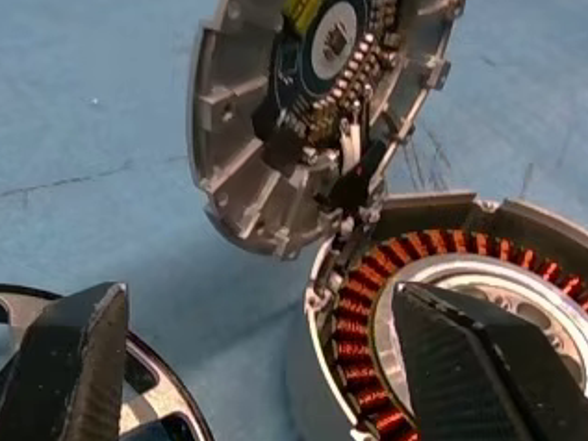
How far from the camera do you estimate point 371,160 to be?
0.177 meters

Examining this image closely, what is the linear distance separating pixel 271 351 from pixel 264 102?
0.078 metres

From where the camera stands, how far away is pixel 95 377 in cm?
8.2

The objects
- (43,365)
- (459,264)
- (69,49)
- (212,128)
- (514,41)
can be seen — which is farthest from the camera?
(514,41)

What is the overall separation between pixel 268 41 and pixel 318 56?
0.022m

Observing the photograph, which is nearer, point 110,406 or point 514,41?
point 110,406

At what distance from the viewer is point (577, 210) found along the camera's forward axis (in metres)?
0.272

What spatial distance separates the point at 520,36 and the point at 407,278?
207 mm

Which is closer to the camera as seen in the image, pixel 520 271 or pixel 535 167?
pixel 520 271

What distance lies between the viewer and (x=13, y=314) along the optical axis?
17.1 cm

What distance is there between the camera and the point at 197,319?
0.627 feet

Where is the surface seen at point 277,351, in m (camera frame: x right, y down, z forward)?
(-0.005, 0.035, 0.192)

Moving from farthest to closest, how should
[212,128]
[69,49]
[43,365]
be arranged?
[69,49], [212,128], [43,365]

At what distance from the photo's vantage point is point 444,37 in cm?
18.3

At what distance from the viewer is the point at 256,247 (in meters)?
0.151

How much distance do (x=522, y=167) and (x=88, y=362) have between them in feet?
0.758

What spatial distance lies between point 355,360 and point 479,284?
4.4 cm

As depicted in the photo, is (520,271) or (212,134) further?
(520,271)

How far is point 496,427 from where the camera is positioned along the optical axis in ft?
0.256

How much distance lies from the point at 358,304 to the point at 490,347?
0.304 ft

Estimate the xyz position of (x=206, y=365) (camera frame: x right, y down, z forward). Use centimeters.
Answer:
(-2.2, 3.7, 18.4)

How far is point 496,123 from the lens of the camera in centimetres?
29.6

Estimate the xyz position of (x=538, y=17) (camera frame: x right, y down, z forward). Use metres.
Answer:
(0.115, -0.097, 0.367)
